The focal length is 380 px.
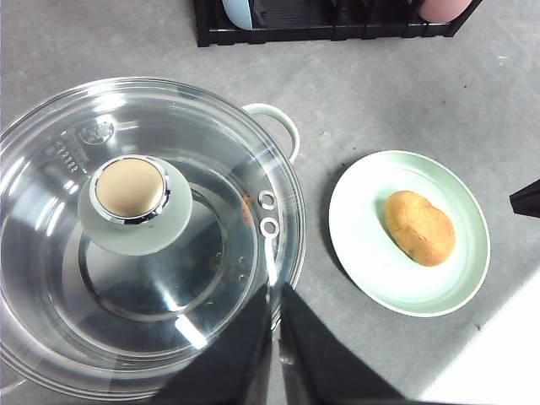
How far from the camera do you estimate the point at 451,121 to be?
55.6 centimetres

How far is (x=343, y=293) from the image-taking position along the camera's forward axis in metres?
0.439

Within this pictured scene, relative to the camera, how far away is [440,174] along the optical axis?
500mm

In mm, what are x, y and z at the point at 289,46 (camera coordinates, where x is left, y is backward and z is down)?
(-13, -550, -222)

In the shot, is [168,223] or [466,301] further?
[466,301]

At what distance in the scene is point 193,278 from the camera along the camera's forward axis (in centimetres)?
37.2

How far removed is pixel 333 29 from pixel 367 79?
8.7 cm

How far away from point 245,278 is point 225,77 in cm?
28.2

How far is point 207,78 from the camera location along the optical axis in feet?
1.655

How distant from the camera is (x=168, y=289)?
0.365 meters

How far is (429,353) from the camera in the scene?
1.413ft

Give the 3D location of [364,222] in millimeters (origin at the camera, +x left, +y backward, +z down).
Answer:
(-104, -474, 25)

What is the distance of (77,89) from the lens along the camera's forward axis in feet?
0.993

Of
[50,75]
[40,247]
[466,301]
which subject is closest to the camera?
[40,247]

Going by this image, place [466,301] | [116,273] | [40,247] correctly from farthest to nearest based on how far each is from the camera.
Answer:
[466,301] → [116,273] → [40,247]

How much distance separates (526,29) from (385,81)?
0.311 m

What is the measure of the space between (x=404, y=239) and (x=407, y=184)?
8.8 centimetres

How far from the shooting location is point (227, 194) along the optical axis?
39.0cm

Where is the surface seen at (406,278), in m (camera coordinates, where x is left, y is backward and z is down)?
(-0.149, -0.456, 0.091)

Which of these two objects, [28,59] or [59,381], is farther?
[28,59]

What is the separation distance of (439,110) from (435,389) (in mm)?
369

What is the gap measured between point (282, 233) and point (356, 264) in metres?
0.170
